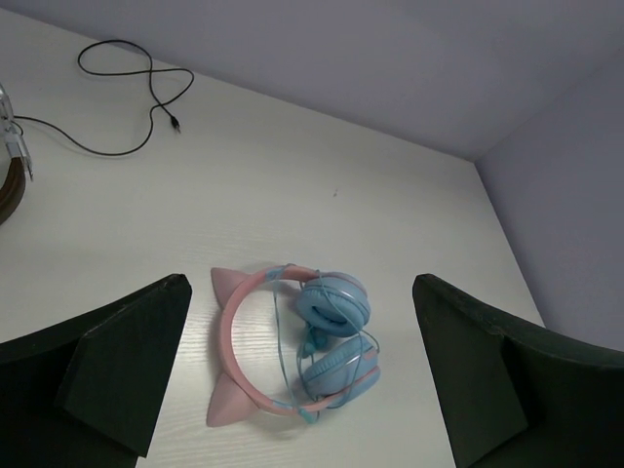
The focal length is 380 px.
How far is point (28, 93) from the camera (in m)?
0.441
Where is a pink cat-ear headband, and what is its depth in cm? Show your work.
Pixel: (332, 302)
Endpoints: (218, 347), (368, 341)
Size in the image = √((368 - 218)² + (347 - 341)²) = 150 px
True size ≈ 16.2 cm
Depth = focal length × true size / size in the image = 380 × 16.2 / 150 = 41.0 cm
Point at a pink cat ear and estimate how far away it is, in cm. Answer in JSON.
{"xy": [230, 407], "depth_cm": 38.1}
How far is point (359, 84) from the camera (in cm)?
68.7
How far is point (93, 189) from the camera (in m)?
0.425
